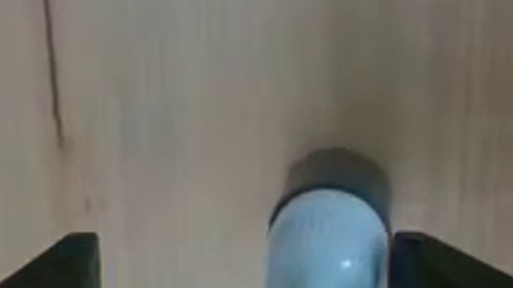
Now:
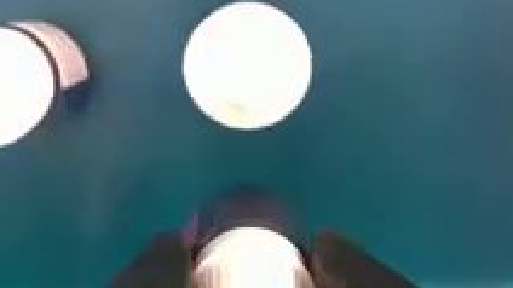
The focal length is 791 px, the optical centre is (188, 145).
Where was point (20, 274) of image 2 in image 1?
out of view
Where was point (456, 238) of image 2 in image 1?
out of view
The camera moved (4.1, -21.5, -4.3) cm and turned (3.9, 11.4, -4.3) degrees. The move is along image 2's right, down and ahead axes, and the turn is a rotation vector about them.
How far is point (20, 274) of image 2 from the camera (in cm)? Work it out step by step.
In image 1: out of view, so can't triangulate
Depth ≈ 15.2 cm
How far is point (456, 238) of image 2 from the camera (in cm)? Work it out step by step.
In image 1: out of view, so can't triangulate
Depth ≈ 14.7 cm
